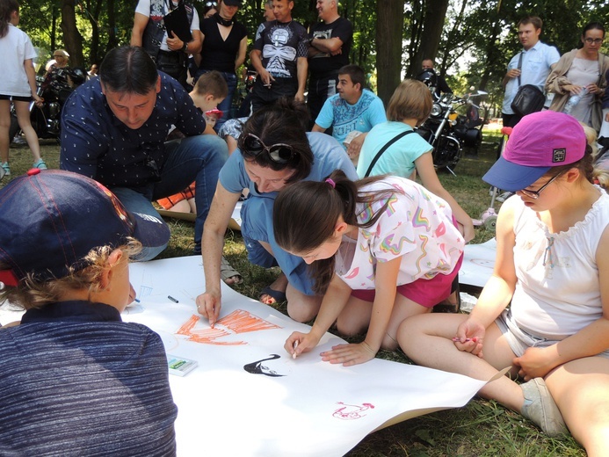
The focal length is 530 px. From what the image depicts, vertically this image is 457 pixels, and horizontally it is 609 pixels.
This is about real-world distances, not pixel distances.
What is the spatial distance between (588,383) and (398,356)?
64 cm

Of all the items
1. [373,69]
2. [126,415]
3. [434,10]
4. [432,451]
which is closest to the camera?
[126,415]

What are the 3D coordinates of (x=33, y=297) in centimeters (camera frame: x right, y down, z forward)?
(-44, 11, 86)

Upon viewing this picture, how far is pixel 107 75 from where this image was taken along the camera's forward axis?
2119mm

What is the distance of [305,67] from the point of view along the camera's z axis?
4.60 metres

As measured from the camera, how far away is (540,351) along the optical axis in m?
1.60

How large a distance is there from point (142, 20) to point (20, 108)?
1479 mm

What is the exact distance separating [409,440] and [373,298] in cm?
66

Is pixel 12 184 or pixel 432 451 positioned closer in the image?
pixel 12 184

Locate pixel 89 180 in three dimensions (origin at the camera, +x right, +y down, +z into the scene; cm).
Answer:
(-38, -8, 94)

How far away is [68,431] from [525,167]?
1.24 meters

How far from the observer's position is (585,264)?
1509 mm

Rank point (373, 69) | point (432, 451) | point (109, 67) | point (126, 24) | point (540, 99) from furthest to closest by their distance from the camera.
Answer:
point (373, 69)
point (126, 24)
point (540, 99)
point (109, 67)
point (432, 451)

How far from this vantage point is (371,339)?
1.75 m

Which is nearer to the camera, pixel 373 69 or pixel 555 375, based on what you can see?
pixel 555 375

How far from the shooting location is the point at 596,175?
1591 mm

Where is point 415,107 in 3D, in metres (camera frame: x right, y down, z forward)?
(0.58, -0.63, 2.79)

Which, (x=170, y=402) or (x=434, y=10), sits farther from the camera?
(x=434, y=10)

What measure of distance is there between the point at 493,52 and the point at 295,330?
598 inches

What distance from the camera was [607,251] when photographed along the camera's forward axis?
1.46 metres

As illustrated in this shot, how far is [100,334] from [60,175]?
275 mm

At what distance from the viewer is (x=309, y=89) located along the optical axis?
5.02 metres

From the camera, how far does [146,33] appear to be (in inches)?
153
